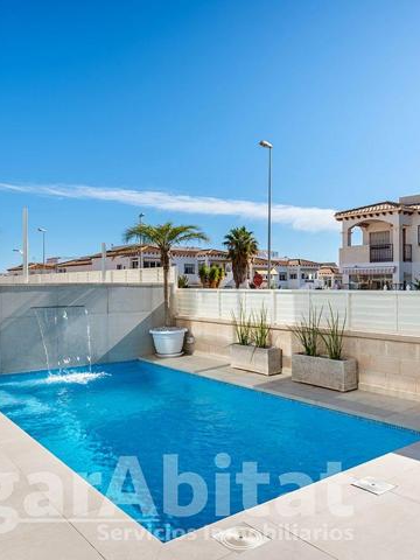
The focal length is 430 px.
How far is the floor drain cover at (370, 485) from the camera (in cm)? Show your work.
Endpoints: (353, 480), (389, 491)
Physical span ~ 33.9 cm
Span in the image = sqrt((389 - 353)**2 + (491 - 480)**2) = 38 px
Depth = focal length * physical span / span in the image = 430 * 33.9 / 38 = 383.6 cm
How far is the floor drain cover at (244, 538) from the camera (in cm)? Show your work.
Endpoints: (216, 541), (264, 533)
Physical span ~ 33.8 cm
Span in the image = sqrt((264 - 216)**2 + (541 - 533)**2) = 49 px
Depth = focal length * physical span / span in the image = 430 * 33.8 / 49 = 296.6 cm
